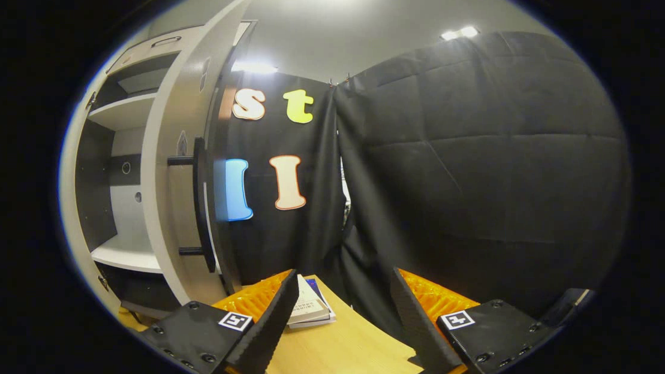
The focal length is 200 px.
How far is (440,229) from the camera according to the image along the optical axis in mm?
628

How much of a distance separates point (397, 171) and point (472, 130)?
379 mm

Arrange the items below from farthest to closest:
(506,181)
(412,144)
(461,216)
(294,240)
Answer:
(294,240) → (412,144) → (461,216) → (506,181)

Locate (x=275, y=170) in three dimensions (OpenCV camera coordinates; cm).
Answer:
(-29.7, -9.8, 96.0)

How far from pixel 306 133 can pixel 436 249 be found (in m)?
0.952

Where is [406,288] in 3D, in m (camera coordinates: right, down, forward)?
(0.047, 0.075, 0.101)

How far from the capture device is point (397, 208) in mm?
807

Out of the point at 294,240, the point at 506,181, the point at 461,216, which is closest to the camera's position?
the point at 506,181

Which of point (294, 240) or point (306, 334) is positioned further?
point (294, 240)

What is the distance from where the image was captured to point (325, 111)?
1.144 metres

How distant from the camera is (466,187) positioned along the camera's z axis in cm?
53.8

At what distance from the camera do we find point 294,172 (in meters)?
1.018

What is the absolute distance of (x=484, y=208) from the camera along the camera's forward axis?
483 mm

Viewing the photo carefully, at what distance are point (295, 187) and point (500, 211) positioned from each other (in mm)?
944

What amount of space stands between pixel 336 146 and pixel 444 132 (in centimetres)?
65.1

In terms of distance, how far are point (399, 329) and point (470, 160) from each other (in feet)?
3.040

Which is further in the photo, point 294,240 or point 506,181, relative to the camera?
point 294,240

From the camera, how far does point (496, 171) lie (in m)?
0.442

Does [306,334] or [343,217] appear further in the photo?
[343,217]

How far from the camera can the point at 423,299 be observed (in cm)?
8.4

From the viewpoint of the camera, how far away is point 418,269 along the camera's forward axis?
697mm

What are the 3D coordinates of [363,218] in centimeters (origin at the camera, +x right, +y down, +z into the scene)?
(15.5, 17.8, 93.1)

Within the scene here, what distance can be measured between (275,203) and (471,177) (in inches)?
34.90
